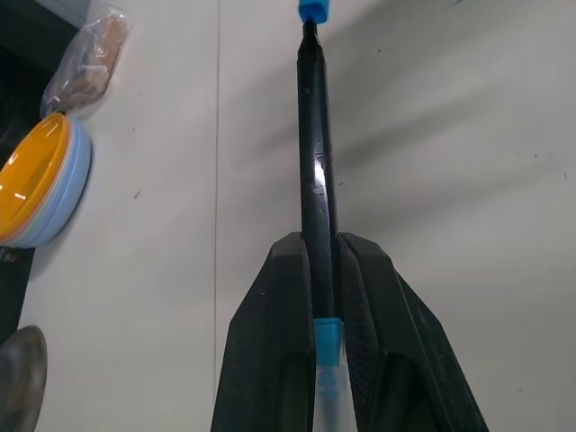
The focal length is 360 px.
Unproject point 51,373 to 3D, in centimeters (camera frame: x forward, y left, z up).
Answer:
(38.6, 25.9, -17.1)

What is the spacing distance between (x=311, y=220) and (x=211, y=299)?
0.175 meters

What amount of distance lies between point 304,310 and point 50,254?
51.9 cm

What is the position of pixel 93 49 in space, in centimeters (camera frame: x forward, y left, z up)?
(50.8, 28.1, 24.4)

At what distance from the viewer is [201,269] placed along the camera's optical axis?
0.886 ft

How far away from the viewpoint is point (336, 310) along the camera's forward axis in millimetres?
89

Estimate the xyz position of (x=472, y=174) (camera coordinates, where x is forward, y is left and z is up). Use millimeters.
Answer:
(163, -85, 20)

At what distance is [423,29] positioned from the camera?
0.202 meters

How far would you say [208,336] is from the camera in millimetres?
245

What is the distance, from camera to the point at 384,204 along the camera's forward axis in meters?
0.185

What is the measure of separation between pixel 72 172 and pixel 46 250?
13.0cm

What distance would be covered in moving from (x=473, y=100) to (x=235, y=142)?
17.6 centimetres

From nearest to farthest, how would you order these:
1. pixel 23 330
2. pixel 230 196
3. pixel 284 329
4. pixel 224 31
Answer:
pixel 284 329 < pixel 230 196 < pixel 224 31 < pixel 23 330

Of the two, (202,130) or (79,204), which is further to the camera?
(79,204)

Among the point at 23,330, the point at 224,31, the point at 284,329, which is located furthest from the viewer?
the point at 23,330

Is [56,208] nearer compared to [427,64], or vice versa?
[427,64]

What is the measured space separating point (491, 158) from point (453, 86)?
4.7cm

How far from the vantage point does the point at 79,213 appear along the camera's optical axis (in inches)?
17.70

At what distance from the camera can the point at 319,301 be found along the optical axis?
90mm

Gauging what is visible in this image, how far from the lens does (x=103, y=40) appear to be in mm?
509

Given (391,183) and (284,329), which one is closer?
(284,329)

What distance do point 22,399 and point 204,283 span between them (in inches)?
12.07

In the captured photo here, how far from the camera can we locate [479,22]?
183 millimetres
